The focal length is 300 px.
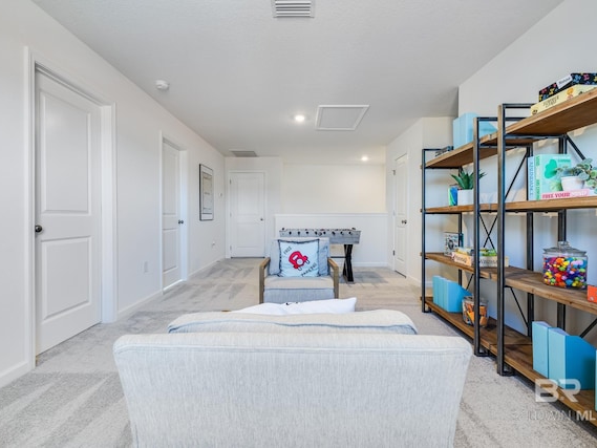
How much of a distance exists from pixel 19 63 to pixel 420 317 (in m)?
3.54

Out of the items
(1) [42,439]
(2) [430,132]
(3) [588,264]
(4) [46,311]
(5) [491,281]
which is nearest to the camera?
(1) [42,439]

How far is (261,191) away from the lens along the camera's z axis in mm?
6643

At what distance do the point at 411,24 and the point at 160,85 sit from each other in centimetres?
240

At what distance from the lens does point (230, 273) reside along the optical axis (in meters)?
4.95

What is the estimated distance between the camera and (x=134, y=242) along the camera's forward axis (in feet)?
10.1

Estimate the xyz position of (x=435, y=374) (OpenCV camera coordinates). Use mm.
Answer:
(294, 321, 625)

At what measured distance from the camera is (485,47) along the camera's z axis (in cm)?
234

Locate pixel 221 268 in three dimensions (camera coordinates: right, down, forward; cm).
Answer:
(-139, 80, 541)

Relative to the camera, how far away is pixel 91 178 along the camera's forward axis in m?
2.56

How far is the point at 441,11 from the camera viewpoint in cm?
192

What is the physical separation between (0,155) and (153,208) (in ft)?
5.71

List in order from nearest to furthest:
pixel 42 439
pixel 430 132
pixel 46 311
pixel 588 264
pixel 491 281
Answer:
pixel 42 439, pixel 588 264, pixel 46 311, pixel 491 281, pixel 430 132

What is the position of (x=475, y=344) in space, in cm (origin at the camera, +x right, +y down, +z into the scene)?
(123, 84, 202)

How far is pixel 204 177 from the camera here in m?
5.16

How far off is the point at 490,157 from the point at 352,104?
1653 millimetres

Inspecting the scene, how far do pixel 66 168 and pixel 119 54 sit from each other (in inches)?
41.1

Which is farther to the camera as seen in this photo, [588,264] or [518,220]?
[518,220]

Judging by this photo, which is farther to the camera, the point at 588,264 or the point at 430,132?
the point at 430,132

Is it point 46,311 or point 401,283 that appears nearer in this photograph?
point 46,311

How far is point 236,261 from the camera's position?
20.1 ft

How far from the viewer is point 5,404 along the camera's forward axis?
1553 mm

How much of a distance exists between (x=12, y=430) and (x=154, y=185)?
2533mm
